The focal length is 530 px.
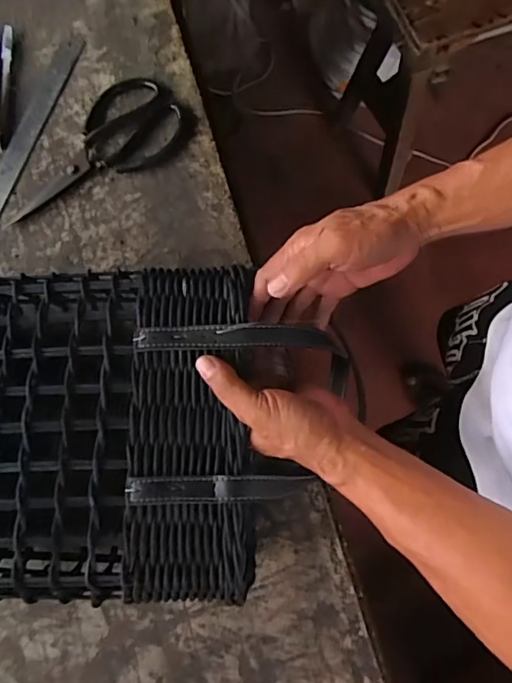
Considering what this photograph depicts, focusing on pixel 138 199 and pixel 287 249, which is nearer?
pixel 287 249

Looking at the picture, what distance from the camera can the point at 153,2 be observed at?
620 millimetres

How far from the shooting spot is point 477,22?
0.843 meters

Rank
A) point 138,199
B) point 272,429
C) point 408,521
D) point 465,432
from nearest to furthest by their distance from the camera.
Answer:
point 408,521
point 272,429
point 465,432
point 138,199

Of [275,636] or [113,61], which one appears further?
[113,61]

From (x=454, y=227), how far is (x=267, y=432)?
20.6 centimetres

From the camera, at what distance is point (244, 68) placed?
1.539 meters

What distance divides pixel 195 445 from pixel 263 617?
0.199 metres

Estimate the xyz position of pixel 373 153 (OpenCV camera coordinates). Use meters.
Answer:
(0.329, -0.524, 1.433)

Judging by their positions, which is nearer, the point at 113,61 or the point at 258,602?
the point at 258,602

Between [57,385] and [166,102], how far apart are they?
346mm

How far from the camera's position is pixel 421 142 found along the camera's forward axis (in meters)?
1.434

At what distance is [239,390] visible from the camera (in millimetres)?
387

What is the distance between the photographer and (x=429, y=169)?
56.86 inches

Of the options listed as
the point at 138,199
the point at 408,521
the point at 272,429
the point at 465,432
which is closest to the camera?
the point at 408,521

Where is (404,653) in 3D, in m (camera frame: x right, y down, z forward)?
(0.331, 0.692, 1.191)

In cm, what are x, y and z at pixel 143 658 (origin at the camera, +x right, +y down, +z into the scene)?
(-9.9, 28.1, 49.2)

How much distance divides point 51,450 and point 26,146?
1.217ft

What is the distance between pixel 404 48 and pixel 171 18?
468 millimetres

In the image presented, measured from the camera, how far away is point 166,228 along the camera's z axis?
22.13 inches

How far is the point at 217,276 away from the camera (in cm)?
42.4

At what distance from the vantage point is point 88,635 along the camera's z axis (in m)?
0.498

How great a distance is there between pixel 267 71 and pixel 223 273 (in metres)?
1.323
